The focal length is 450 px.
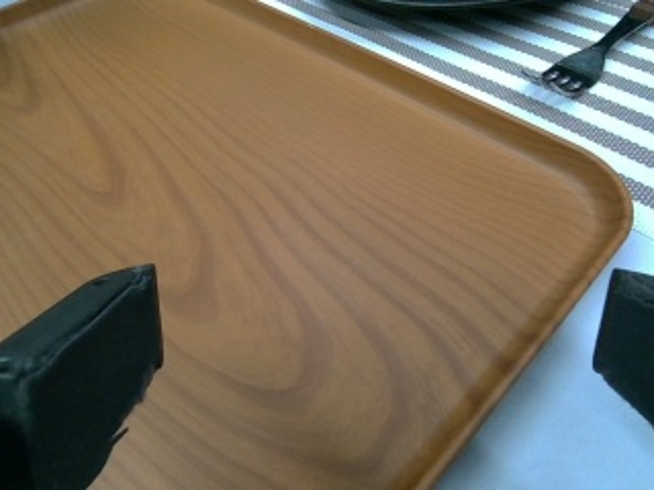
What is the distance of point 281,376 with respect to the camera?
0.459 ft

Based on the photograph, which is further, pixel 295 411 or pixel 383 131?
pixel 383 131

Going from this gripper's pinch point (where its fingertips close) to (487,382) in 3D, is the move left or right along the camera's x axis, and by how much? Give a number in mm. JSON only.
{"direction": "right", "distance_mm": 38}

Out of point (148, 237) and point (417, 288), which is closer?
point (417, 288)

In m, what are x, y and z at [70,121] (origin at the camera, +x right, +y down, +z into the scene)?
(-0.134, -0.065, 0.233)

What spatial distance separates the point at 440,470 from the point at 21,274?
0.17 m

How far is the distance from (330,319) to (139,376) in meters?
0.08

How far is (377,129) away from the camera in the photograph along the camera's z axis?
0.21 meters

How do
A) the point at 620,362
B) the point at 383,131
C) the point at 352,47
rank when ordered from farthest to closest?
the point at 352,47 → the point at 383,131 → the point at 620,362

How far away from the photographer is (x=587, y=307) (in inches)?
5.75

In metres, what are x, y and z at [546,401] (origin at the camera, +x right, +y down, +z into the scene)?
(0.065, 0.046, 0.130)

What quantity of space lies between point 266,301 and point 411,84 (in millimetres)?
132

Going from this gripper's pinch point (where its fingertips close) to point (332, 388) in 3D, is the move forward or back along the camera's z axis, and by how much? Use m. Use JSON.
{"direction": "forward", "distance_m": 0.024}

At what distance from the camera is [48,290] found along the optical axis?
169 millimetres

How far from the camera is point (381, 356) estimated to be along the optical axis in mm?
141

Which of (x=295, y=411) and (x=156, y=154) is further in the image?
(x=156, y=154)

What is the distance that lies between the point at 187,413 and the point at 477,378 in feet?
0.29

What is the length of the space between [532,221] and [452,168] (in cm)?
4.0

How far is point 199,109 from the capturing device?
0.23m

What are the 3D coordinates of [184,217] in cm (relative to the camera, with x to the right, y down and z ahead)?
(-5.9, -1.1, 18.5)

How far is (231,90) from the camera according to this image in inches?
9.37

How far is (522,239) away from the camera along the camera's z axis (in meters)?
0.16

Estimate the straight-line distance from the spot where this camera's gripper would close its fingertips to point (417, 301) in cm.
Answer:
4.7

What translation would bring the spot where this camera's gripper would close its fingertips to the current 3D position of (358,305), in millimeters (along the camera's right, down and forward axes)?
(1, 14, 41)

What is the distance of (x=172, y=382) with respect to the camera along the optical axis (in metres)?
0.14

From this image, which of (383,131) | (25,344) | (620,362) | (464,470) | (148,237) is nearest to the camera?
(25,344)

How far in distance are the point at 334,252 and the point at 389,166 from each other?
51 mm
